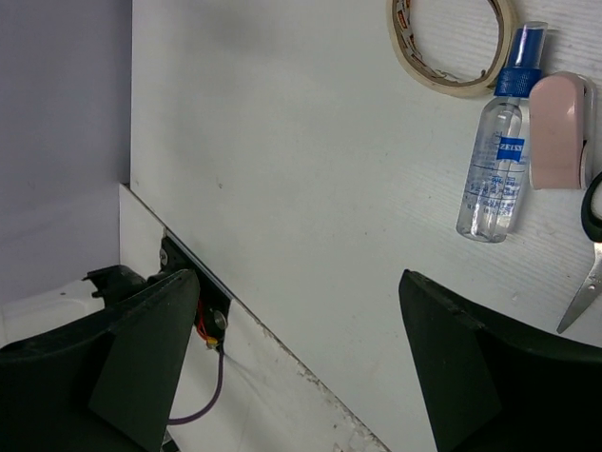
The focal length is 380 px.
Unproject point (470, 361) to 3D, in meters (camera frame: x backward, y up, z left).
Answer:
(-0.086, -0.031, -0.039)

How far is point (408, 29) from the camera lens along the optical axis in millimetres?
276

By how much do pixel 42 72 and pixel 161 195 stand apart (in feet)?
0.831

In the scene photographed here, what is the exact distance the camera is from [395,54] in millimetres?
291

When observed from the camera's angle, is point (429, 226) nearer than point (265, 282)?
Yes

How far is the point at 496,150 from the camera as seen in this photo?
0.743 ft

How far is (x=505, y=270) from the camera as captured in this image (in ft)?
0.868

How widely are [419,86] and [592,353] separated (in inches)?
10.01

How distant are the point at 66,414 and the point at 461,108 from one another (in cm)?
27.7

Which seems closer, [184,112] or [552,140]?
[552,140]

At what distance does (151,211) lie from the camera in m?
0.665

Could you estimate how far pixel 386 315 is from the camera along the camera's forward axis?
34.5 cm

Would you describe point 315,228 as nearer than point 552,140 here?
No

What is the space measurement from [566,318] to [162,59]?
0.568m

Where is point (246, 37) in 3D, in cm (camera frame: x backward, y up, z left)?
(-40.5, 20.6, 5.9)

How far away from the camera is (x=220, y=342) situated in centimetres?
56.7

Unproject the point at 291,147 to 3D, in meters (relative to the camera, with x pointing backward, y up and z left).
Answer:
(-0.390, 0.082, 0.010)

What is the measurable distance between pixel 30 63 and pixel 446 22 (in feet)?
1.939

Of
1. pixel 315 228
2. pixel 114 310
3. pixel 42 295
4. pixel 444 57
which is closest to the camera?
pixel 114 310

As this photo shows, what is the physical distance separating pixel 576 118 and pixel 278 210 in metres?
0.289

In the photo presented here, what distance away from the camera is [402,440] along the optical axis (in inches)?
14.17

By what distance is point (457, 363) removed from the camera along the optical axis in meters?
0.093

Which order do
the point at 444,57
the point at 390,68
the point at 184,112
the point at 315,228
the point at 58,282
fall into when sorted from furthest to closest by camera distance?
the point at 58,282 → the point at 184,112 → the point at 315,228 → the point at 390,68 → the point at 444,57
